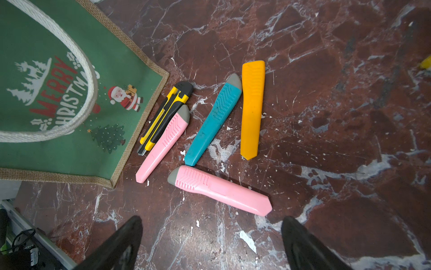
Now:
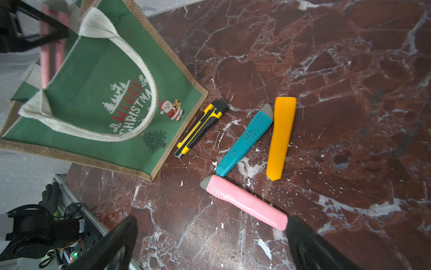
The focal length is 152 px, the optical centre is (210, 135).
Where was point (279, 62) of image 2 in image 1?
[242, 27]
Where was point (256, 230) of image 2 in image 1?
[235, 221]
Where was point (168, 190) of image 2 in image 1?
[133, 194]
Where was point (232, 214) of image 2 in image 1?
[207, 207]
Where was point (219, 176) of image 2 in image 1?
[188, 166]
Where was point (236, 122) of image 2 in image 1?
[203, 101]
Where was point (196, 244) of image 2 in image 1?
[170, 251]
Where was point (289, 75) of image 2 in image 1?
[255, 39]
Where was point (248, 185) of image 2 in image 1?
[222, 170]
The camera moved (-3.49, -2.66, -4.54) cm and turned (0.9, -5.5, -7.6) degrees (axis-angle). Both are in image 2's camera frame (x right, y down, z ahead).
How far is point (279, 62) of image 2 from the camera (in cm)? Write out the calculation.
In image 1: (242, 27)
Lens distortion: small, but non-square pixels can throw off triangulation
Depth ≈ 31.6 cm
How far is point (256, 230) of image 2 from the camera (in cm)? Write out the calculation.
In image 1: (235, 221)
Lens distortion: small, but non-square pixels can throw off triangulation
Depth ≈ 24.8 cm
